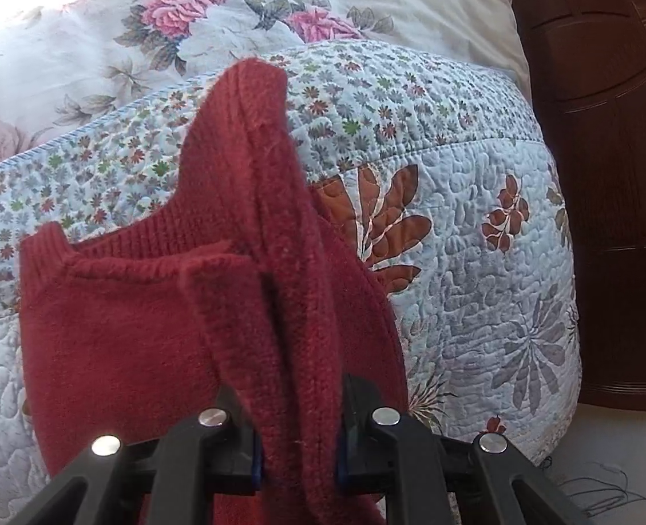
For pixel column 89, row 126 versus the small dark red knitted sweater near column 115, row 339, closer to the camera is the small dark red knitted sweater near column 115, row 339.
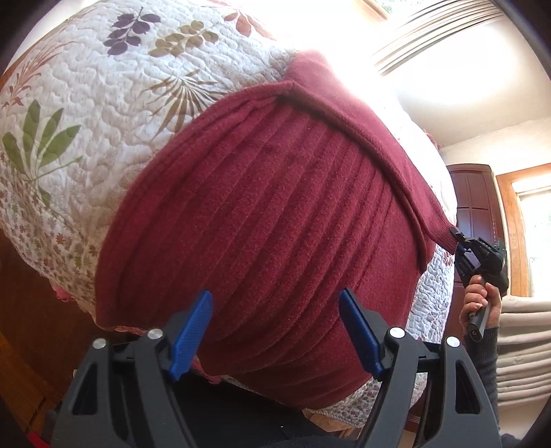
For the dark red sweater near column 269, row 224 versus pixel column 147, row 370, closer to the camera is pixel column 147, row 370.
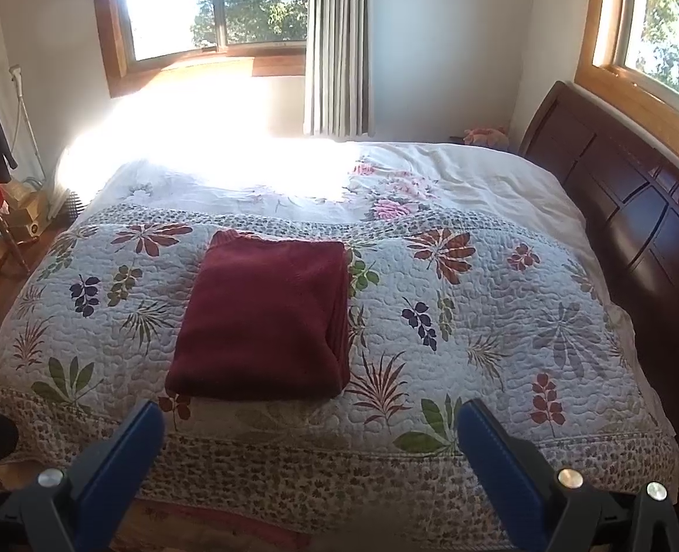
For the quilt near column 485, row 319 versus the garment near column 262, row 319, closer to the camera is the garment.
